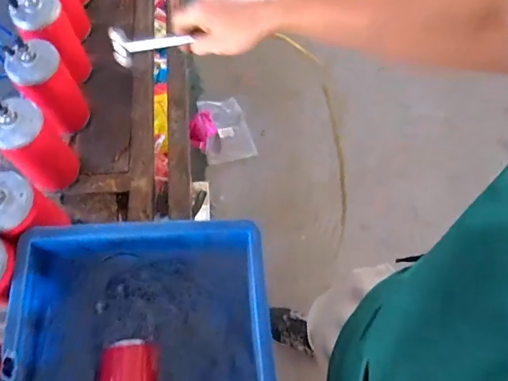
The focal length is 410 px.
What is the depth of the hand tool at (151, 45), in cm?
55.6
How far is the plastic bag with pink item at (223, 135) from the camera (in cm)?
159.4
